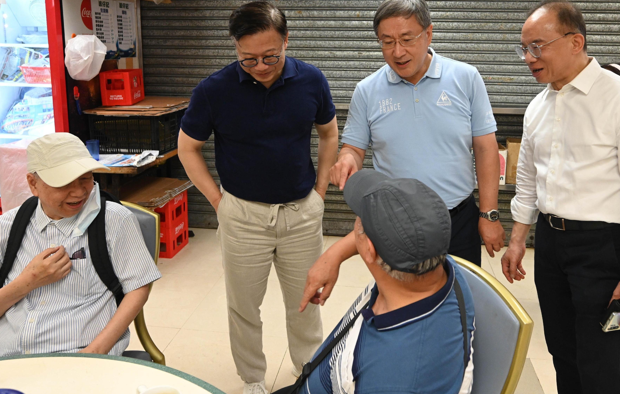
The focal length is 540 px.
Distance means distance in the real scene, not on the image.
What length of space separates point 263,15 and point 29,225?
1144 millimetres

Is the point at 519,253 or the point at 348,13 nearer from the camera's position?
the point at 519,253

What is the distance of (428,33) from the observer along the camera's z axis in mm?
2147

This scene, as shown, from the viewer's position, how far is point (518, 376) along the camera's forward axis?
1.26 metres

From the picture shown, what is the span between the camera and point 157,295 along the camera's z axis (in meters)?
3.79

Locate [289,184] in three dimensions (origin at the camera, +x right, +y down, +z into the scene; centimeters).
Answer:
(-9, -5, 236)

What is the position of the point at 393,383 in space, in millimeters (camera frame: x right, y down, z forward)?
(183, 406, 1166)

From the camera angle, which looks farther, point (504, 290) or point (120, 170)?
point (120, 170)

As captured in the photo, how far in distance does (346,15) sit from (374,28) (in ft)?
8.54

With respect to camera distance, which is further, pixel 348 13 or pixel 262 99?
pixel 348 13

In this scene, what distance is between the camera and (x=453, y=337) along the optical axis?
123cm

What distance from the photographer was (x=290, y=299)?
2.61 meters

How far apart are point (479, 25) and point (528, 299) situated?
230cm

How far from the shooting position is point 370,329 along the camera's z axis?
1.29 m

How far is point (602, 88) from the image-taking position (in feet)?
6.00

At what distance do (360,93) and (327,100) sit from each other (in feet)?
0.60

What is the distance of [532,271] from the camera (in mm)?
4221

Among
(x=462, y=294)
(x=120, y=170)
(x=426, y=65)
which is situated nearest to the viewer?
(x=462, y=294)

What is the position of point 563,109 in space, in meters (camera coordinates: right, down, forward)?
(0.92, -0.32, 1.92)

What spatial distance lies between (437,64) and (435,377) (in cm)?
144

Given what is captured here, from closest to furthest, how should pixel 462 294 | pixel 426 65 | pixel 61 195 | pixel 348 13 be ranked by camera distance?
1. pixel 462 294
2. pixel 61 195
3. pixel 426 65
4. pixel 348 13

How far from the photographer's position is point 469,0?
176 inches

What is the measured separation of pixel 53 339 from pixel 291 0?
3.65 m
